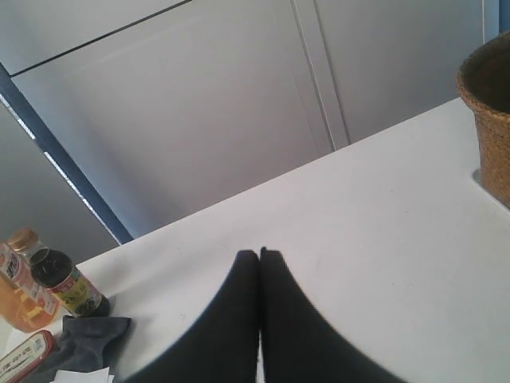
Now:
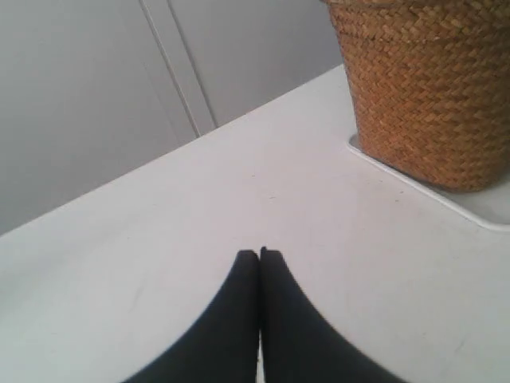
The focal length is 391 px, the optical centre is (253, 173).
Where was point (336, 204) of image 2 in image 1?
[458, 228]
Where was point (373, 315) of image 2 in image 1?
[477, 310]
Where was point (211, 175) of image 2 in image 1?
[355, 186]
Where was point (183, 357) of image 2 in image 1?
on the gripper
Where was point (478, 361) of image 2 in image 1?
out of view
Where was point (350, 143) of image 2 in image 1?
[472, 177]
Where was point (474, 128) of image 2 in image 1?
out of view
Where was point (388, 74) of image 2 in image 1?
[508, 157]
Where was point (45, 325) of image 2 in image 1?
hidden
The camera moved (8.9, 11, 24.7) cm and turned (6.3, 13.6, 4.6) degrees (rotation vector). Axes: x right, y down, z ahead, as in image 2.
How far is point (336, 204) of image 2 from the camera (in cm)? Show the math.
Same point in image 1: (458, 228)
Lens distortion: small
Corrected for the turn = (458, 228) rotated by (-6.3, -13.6, -4.6) degrees = (359, 254)
Disparity in y = 254 - 204 = 50 px
Pixels from centre = 254 - 173 = 81 px
Depth = (focal length * move down - pixels from centre * move ahead) / disparity = (391 * 11 - 81 * 24.7) / 50 = (4301 - 2000.7) / 50 = 2300.3 / 50 = 46.0 cm
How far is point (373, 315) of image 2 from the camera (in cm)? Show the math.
Same point in image 1: (477, 310)
Lens distortion: small
Corrected for the turn = (477, 310) rotated by (-6.3, -13.6, -4.6) degrees = (384, 329)
Disparity in y = 329 - 315 = 14 px
Pixels from centre = 329 - 173 = 156 px
Depth = (focal length * move down - pixels from centre * move ahead) / disparity = (391 * 11 - 156 * 24.7) / 14 = (4301 - 3853.2) / 14 = 447.8 / 14 = 32.0 cm
